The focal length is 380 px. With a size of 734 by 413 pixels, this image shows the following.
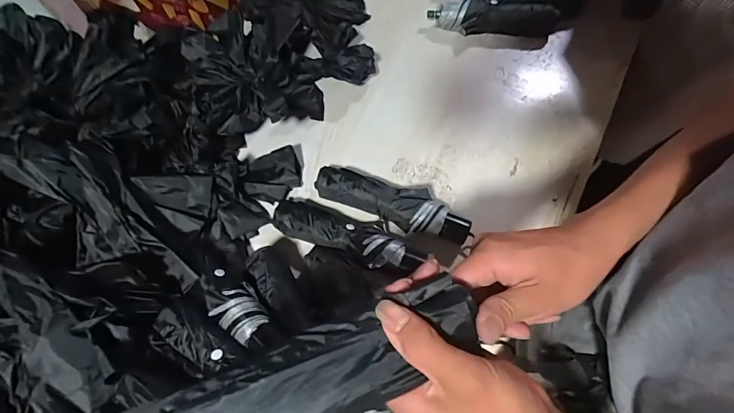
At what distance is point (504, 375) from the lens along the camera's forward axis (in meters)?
0.229

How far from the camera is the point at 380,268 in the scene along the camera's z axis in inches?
20.47

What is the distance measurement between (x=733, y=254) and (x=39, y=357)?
61.9cm

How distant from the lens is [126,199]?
47.4cm

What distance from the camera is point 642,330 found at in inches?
10.57

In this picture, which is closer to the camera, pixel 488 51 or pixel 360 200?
pixel 360 200

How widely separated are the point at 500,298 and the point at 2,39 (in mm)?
622

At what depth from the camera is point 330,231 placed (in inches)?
21.32

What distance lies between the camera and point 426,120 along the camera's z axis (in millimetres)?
654

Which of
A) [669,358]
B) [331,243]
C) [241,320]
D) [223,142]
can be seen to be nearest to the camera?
[669,358]

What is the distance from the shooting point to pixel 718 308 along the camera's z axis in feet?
0.719

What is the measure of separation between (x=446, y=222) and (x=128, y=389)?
435mm

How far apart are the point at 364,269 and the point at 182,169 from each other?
30.6 centimetres

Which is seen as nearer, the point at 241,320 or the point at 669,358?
the point at 669,358

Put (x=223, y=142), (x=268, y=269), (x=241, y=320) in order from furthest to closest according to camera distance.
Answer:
(x=223, y=142), (x=268, y=269), (x=241, y=320)

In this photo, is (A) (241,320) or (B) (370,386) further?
(A) (241,320)

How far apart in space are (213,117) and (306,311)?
31.0 centimetres

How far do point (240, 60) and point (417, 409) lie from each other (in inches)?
20.67

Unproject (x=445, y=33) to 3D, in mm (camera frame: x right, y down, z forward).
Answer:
(148, -325, 709)

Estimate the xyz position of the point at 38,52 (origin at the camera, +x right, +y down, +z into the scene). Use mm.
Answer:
(-406, -190, 464)

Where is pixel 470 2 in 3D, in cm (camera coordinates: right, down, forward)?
(18.4, -36.2, 66.8)

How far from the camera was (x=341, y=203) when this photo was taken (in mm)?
584

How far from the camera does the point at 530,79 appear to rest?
0.657 metres
